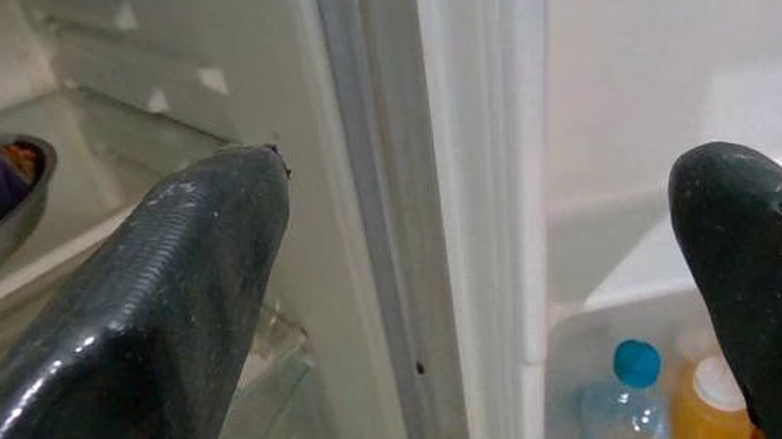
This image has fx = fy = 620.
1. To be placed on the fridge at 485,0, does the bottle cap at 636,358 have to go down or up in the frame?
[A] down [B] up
B
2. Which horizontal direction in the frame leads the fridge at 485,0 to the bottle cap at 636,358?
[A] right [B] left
A
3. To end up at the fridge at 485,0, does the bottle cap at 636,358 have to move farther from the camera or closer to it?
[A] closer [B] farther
A
